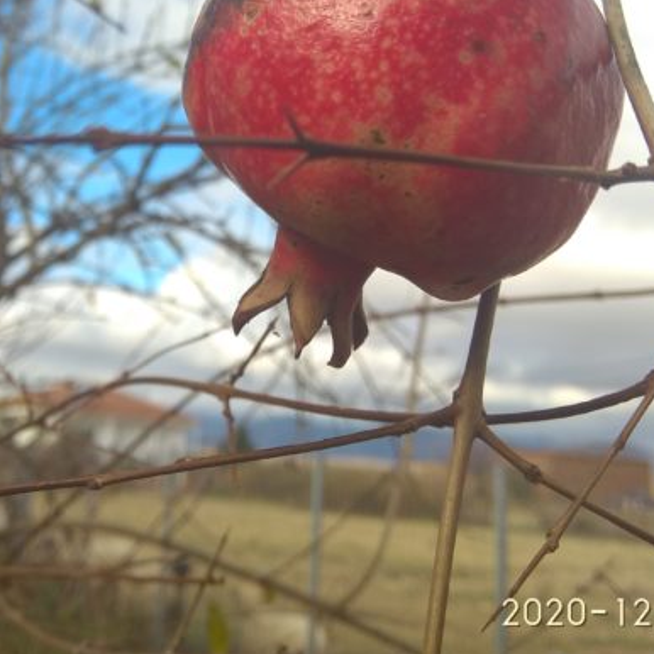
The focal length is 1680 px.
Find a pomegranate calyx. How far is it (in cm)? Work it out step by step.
Location: (310, 293)
Edges: (266, 265), (368, 331)
Span in the image = √((368 - 266)² + (331 - 265)²) = 121 px
Physical span ≈ 2.4 cm
Distance from the camera = focal length × physical span / span in the image = 1680 × 2.4 / 121 = 33.3 cm
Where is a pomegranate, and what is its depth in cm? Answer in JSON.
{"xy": [407, 85], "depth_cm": 29.7}
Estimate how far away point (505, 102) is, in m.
0.298
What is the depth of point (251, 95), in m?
0.307
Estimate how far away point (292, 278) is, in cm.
33.6
